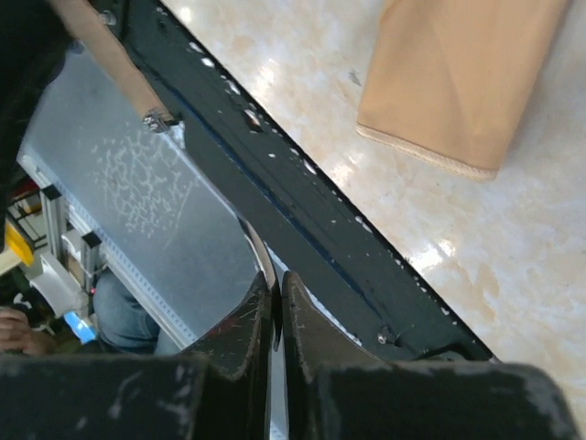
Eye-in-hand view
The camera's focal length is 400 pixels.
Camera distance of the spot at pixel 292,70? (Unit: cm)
around 28.9 cm

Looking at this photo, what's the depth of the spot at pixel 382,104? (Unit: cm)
around 24.0 cm

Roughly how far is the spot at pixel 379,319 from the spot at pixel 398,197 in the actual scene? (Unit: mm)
around 129 mm

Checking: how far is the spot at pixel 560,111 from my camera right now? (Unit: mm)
around 200 mm

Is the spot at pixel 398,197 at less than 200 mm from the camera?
no

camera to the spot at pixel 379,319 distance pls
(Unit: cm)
around 36.1 cm

